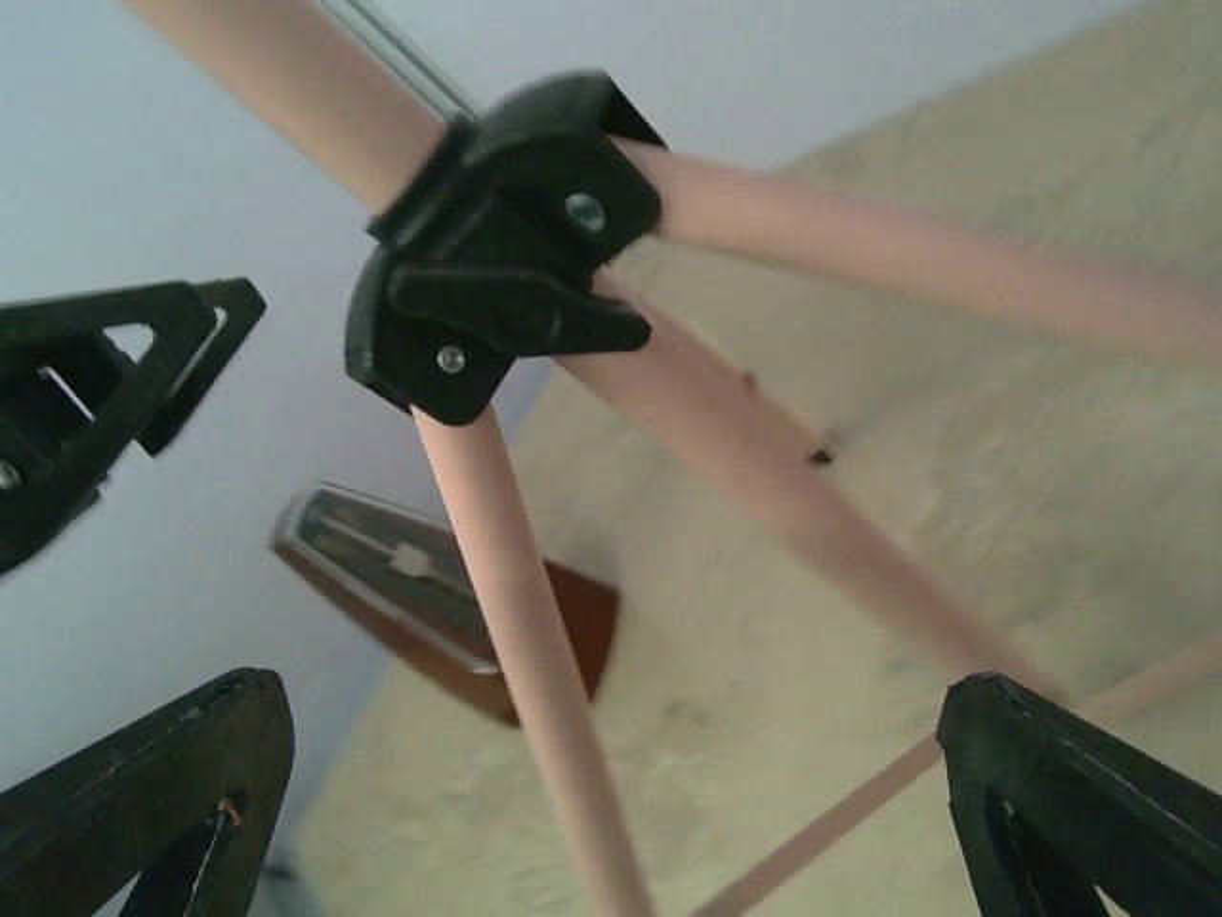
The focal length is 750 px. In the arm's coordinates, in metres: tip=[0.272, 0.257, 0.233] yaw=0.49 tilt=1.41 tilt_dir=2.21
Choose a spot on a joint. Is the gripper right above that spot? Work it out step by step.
Joint: at (527, 199)
Where the gripper would land: below the image
Gap right in the image ≈ 0.017 m
Gap up in the image ≈ 0.072 m
Image right, in the arm's axes = (cos(yaw), sin(yaw)) = (cos(0.49), sin(0.49)) = (0.882, 0.471)
Image up, in the arm's axes = (-sin(yaw), cos(yaw)) = (-0.471, 0.882)
Move = gap right · image right + gap up · image up = 0.017 · (0.882, 0.471) + 0.072 · (-0.471, 0.882) = (-0.019, 0.072) m
New position = tip + move = (0.272, 0.257) + (-0.019, 0.072) = (0.253, 0.329) m
Distance to move = √((-0.019)² + 0.072²) = 0.074 m
Lined up (within 0.02 m)? 0.074 ≥ 0.02, so no
